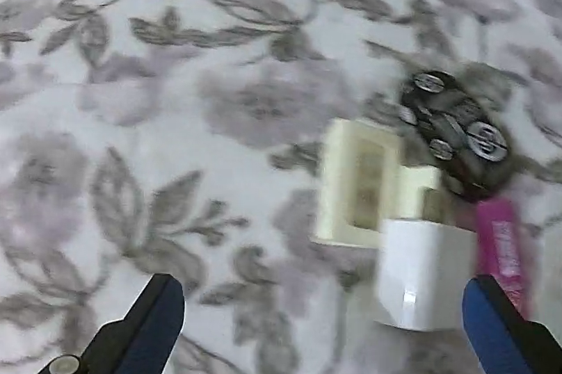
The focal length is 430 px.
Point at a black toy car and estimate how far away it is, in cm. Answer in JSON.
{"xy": [458, 130], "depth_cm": 19.4}
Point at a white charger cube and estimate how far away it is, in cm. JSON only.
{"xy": [420, 280], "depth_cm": 15.2}
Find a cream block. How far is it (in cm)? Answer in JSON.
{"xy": [356, 190], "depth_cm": 17.6}
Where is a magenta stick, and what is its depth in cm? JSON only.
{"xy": [503, 245], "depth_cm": 19.0}
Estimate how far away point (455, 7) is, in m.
0.257
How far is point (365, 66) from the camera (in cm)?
21.8
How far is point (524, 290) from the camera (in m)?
0.188
